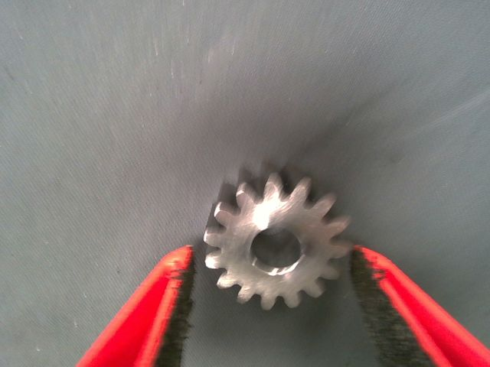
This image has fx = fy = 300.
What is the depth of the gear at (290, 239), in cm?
8.9
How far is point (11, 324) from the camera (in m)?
0.119
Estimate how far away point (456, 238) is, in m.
0.110
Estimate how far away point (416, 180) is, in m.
0.104
